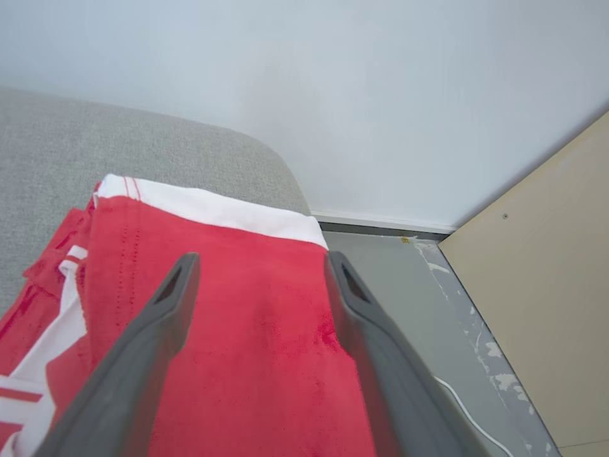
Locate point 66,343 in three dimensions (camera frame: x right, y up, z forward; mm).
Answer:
(-110, -53, 130)

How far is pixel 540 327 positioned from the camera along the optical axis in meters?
0.828

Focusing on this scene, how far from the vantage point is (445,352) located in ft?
2.641

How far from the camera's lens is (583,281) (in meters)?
0.759

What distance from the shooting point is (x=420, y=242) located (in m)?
1.056

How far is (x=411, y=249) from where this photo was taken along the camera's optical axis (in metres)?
1.009

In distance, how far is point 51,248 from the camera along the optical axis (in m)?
0.161

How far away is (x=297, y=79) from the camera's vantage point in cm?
48.1

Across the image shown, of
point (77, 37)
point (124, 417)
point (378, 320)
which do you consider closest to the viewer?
point (124, 417)

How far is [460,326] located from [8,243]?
97.8 cm

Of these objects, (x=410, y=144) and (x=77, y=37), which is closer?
(x=77, y=37)

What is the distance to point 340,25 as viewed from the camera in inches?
17.19

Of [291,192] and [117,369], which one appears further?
[291,192]

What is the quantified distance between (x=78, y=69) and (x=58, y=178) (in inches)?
10.48

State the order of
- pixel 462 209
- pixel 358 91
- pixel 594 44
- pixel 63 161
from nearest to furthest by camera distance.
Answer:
pixel 63 161 → pixel 358 91 → pixel 594 44 → pixel 462 209

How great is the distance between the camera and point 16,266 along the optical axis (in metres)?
0.157

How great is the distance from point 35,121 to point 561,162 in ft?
3.454

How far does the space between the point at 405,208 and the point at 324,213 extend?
9.46 inches

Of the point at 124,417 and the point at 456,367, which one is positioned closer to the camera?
the point at 124,417

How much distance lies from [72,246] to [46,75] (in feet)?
1.178

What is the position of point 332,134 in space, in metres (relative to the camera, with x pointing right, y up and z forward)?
(0.051, 0.177, 0.593)

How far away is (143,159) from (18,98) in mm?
122

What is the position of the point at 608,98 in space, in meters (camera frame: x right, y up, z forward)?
(0.696, 0.297, 0.744)
